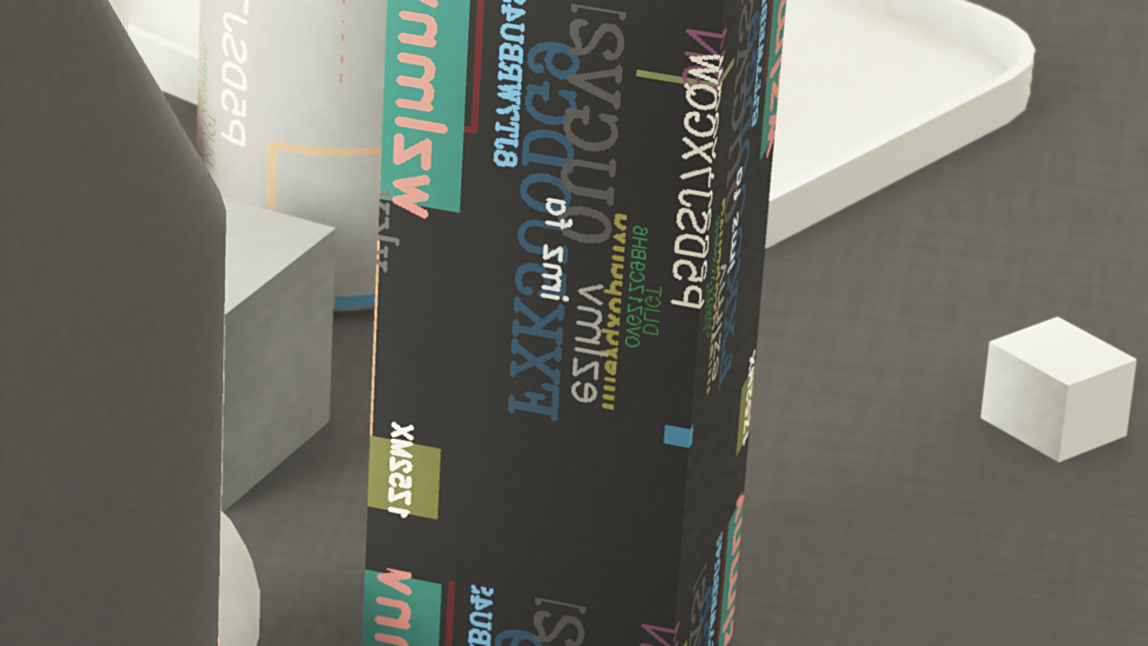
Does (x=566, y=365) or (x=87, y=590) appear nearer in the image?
(x=87, y=590)

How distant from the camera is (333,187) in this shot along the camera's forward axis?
1.102 metres

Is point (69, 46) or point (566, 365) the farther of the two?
point (566, 365)

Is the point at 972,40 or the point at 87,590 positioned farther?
the point at 972,40

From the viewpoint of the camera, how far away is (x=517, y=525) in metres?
0.913

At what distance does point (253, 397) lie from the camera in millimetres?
1028

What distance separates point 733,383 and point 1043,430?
0.559ft

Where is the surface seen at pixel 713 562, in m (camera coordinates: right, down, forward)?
(0.032, 0.055, 0.946)

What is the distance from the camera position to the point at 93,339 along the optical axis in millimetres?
615

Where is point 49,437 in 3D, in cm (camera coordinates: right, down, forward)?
(-7.9, 1.7, 61.9)

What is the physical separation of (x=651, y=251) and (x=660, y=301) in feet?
0.038

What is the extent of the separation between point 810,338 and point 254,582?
10.20 inches

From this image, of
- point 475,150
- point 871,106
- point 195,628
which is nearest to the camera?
point 195,628

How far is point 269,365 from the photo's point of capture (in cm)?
103.2

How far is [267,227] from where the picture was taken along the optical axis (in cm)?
104.5

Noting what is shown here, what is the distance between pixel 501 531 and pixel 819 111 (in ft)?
1.219

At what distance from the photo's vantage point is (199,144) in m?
1.126

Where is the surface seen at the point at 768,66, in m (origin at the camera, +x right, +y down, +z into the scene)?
(0.043, -0.056, 0.905)

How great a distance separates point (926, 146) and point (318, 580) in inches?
12.07

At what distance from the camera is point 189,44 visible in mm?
1276

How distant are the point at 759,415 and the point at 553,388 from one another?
0.660ft

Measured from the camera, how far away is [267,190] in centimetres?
110.7

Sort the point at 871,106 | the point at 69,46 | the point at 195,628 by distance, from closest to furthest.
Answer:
the point at 69,46 < the point at 195,628 < the point at 871,106
